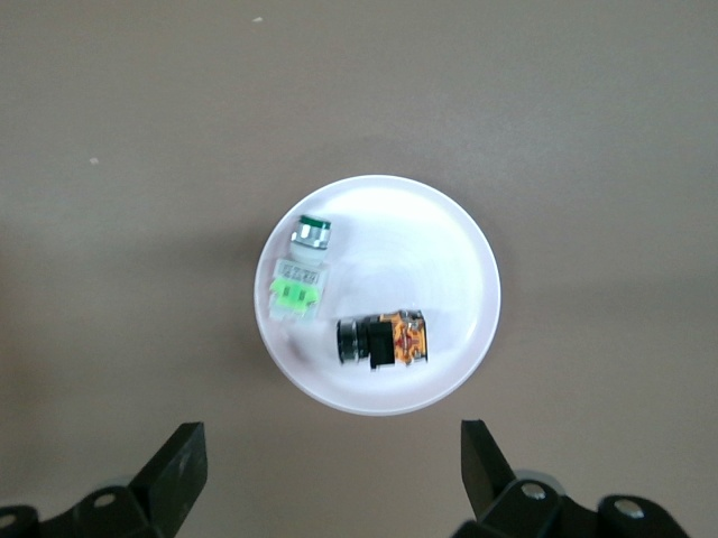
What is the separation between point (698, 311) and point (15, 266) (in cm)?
55.1

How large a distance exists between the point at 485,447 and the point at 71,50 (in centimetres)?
39.0

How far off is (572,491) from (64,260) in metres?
0.467

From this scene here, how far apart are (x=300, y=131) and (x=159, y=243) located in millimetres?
144

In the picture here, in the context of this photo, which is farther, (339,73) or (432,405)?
(432,405)

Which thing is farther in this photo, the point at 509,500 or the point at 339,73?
the point at 339,73

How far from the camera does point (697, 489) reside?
35.9 centimetres

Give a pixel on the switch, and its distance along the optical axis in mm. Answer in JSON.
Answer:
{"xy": [384, 341], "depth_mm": 322}

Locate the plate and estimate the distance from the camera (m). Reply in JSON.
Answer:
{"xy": [449, 247], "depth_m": 0.331}

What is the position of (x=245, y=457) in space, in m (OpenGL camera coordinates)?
(-0.101, -0.163, -0.376)

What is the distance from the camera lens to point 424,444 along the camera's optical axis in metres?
0.366

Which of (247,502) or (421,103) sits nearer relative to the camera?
(421,103)

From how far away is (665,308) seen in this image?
1.099ft

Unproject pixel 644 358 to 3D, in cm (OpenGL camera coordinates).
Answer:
(22.6, -7.0, -34.3)

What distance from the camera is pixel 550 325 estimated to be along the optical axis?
34.3 cm

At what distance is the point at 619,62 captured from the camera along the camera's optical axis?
12.07 inches

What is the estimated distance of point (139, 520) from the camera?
0.091 meters

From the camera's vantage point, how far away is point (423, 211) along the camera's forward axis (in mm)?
326

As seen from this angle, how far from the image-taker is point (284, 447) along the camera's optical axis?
37.2 cm
